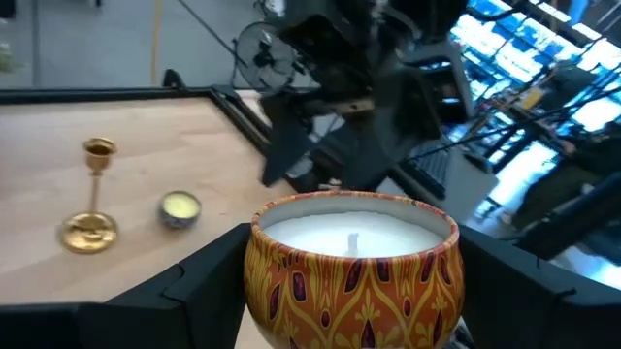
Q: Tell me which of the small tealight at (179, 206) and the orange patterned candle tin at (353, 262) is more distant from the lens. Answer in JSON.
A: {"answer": "small tealight"}
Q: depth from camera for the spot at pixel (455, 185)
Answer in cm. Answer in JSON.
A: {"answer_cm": 98}
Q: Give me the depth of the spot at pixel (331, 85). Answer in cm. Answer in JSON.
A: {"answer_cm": 25}
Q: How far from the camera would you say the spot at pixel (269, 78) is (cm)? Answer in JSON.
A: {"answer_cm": 273}
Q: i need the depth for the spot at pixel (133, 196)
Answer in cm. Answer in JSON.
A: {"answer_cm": 50}
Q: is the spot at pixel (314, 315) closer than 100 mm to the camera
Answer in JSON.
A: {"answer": true}
